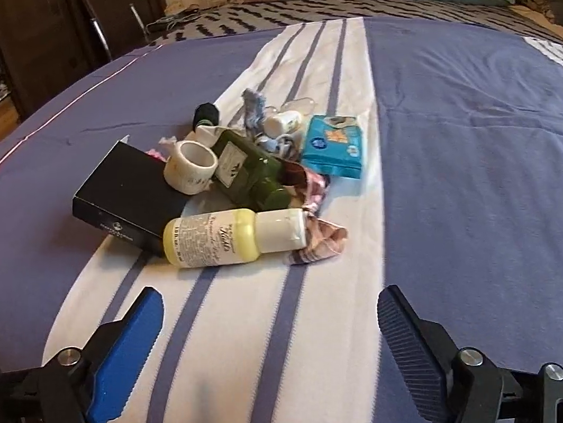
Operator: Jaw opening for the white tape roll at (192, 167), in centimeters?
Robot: Approx. 3 cm.
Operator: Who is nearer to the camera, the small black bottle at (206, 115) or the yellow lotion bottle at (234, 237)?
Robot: The yellow lotion bottle.
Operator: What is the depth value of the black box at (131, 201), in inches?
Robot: Approx. 8 in.
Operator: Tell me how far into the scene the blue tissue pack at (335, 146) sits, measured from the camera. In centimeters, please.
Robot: Approx. 22 cm.
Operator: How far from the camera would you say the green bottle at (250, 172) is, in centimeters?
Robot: Approx. 21 cm.
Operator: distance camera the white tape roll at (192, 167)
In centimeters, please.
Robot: Approx. 22 cm.
